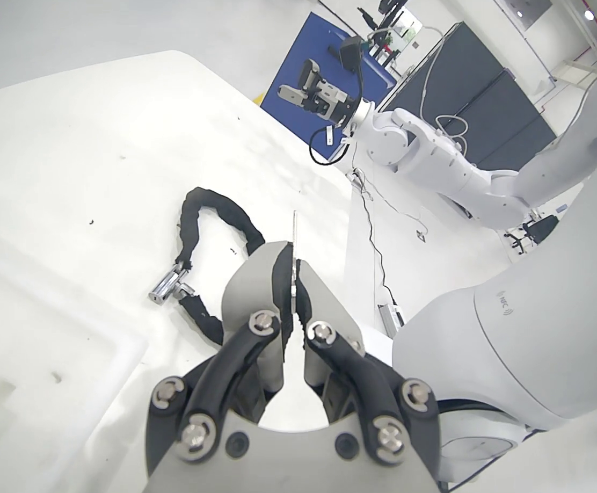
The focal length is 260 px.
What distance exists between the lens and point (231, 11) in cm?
347.8

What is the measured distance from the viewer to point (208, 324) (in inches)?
10.88

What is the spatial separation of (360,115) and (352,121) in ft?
0.058

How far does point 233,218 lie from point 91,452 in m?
0.316

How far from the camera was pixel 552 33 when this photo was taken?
4.479 m

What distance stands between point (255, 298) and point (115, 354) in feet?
0.578

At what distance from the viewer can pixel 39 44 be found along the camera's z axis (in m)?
1.231

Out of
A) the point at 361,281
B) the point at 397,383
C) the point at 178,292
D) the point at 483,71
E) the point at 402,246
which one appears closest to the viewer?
the point at 397,383

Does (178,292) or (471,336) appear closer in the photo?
(178,292)

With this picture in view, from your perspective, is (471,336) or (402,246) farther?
(402,246)

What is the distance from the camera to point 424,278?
225.3cm

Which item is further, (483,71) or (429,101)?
(429,101)

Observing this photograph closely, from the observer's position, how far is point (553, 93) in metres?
4.718

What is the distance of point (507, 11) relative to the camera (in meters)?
4.555

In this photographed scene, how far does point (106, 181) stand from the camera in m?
0.330

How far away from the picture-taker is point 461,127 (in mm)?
3699

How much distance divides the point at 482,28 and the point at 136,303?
7.027 m

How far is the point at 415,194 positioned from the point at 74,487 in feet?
12.760

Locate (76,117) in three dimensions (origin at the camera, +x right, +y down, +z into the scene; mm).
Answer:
(-325, -190, 361)

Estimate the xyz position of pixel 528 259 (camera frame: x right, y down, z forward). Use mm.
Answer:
(325, 18, 353)

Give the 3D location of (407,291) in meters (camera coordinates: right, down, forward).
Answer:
(0.840, 0.346, 1.966)

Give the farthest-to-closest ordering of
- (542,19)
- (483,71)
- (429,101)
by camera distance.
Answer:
1. (542,19)
2. (429,101)
3. (483,71)

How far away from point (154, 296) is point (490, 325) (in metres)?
0.425
